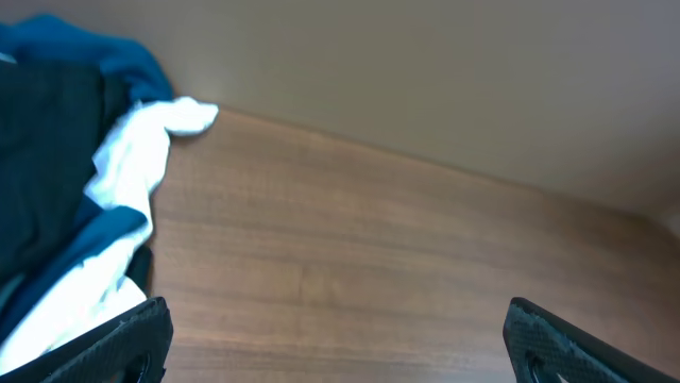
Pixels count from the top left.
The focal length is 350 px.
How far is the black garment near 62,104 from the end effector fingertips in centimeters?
It measures 43.1 cm.
